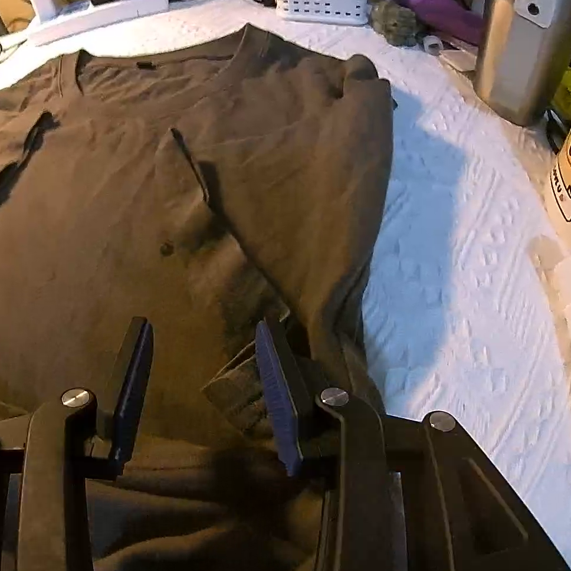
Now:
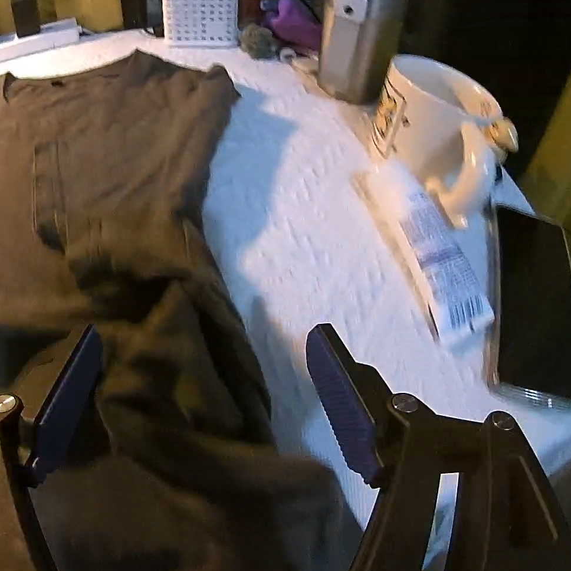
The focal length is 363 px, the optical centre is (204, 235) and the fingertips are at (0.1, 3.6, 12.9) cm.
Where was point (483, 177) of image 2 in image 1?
out of view
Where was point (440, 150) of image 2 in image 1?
out of view
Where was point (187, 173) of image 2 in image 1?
[349, 236]
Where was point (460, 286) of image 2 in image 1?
out of view
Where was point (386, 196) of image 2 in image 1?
out of view
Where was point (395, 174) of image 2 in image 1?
out of view
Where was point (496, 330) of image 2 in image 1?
out of view
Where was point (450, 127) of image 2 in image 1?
out of view
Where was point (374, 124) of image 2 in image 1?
[553, 167]
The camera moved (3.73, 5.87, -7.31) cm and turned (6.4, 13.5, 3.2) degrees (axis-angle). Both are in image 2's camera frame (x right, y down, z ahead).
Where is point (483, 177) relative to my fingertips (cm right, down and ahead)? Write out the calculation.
Match in image 1: out of view, so can't triangulate
Estimated depth: about 16.7 cm
Right of the camera: about 16.6 cm
Down from the camera: about -3.4 cm
Offset = (right, down, depth) - fingertips = (16.6, -3.4, 16.7) - (0.1, 3.6, 12.9) = (16.5, -7.0, 3.8) cm
If I closed now, would that point be between the fingertips? no
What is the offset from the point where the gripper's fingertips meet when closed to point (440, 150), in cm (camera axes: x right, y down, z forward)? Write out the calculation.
Match in image 1: out of view, so can't triangulate
Estimated depth: about 20.8 cm
Right of the camera: about 16.4 cm
Down from the camera: about -5.9 cm
Offset = (right, down, depth) - fingertips = (16.4, -5.9, 20.8) - (0.1, 3.6, 12.9) = (16.3, -9.5, 7.9) cm
If I closed now, would that point be between the fingertips? no
